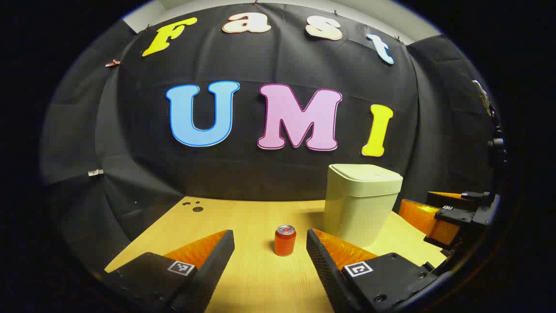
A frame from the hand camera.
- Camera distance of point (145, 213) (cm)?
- Estimated at 57.7 cm.
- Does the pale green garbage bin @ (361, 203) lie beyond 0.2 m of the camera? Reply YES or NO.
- YES.
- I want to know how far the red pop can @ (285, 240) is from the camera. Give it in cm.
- The red pop can @ (285, 240) sits about 36.7 cm away.
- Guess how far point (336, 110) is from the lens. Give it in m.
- Point (336, 110) sits about 0.623 m away.
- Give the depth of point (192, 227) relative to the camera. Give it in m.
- Somewhere near 0.477 m.
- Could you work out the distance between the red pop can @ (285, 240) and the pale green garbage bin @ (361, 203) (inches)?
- Somewhere around 9.0 in.
